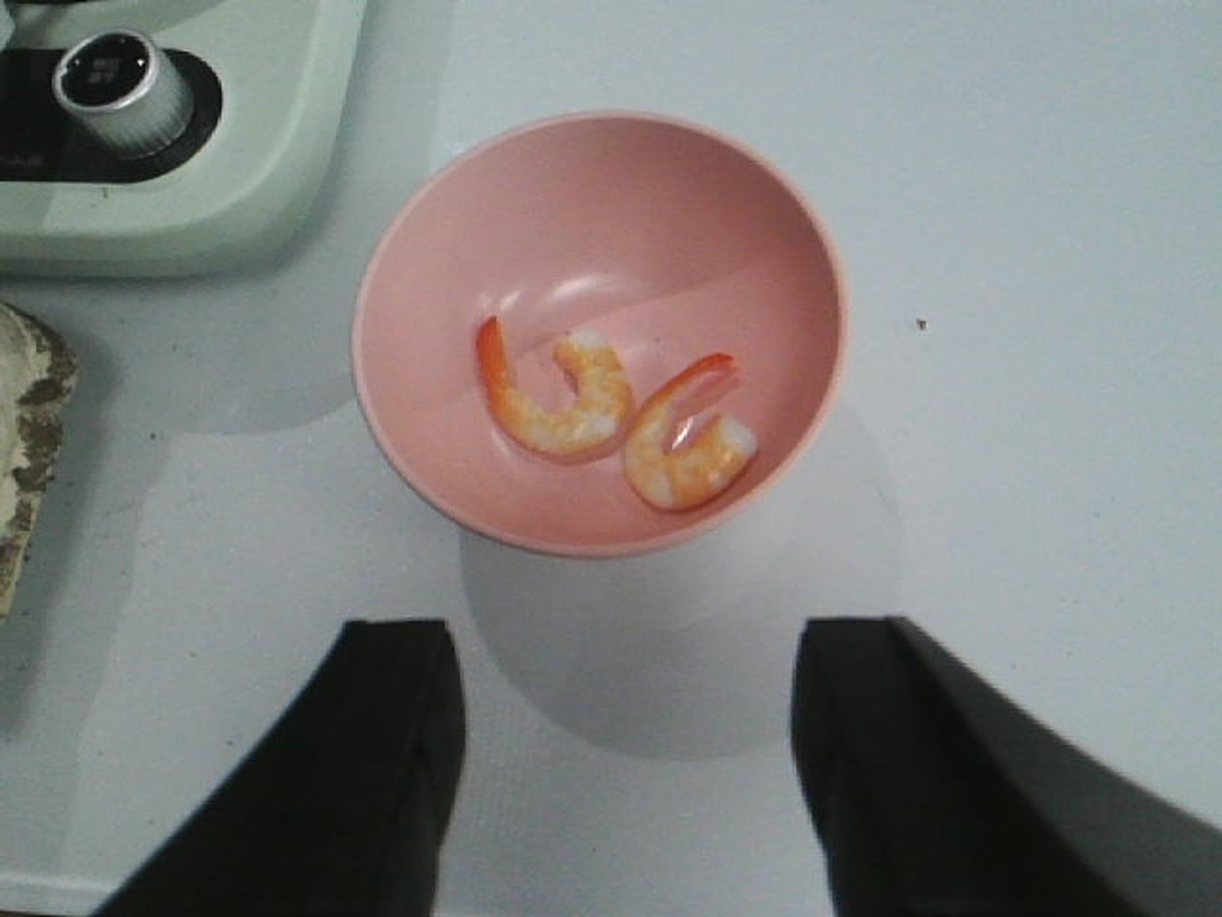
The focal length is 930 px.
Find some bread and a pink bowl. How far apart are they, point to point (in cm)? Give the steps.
Bread: pixel (35, 358), depth ~ 28.6 cm
Pink bowl: pixel (634, 228), depth ~ 30.7 cm
Offset in the image plane ~ 18.7 cm
Depth offset = 30.7 - 28.6 = 2.1 cm
Total distance = sqrt(offset in the image plane**2 + depth offset**2) = sqrt(18.7**2 + 2.1**2) = 18.8 cm
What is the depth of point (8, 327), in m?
0.283
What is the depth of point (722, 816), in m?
0.261
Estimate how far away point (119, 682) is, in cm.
28.9
